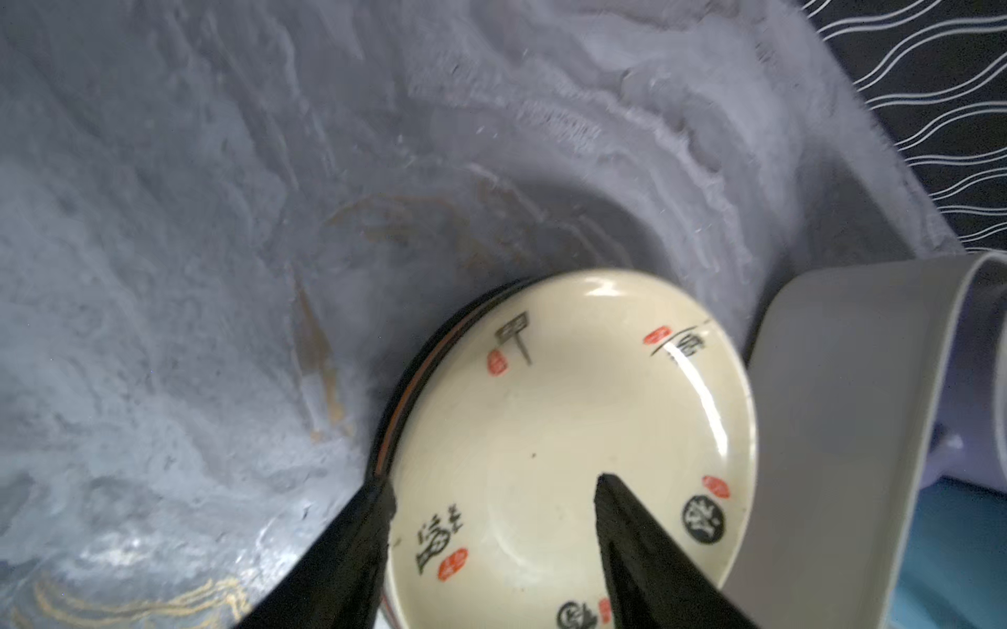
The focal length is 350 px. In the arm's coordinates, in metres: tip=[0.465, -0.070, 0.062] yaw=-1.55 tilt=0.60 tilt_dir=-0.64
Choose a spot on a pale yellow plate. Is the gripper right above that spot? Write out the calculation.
Pale yellow plate: pixel (592, 378)
Going straight down, the gripper lands at: (459, 454)
Gap right in the image ≈ 0.053 m
Gap up in the image ≈ 0.020 m
Image right, in the arm's axes = (cos(yaw), sin(yaw)) = (cos(-1.55), sin(-1.55)) = (0.021, -1.000)
Image up, in the arm's axes = (-sin(yaw), cos(yaw)) = (1.000, 0.021)
Move = gap right × image right + gap up × image up = 0.053 × (0.021, -1.000) + 0.020 × (1.000, 0.021) = (0.021, -0.053) m
Goal = tip + move = (0.465, -0.070) + (0.021, -0.053) = (0.486, -0.123) m
Length of the move = √(0.021² + (-0.053)²) = 0.057 m
Lined up (within 0.02 m)? 0.057 ≥ 0.02, so no
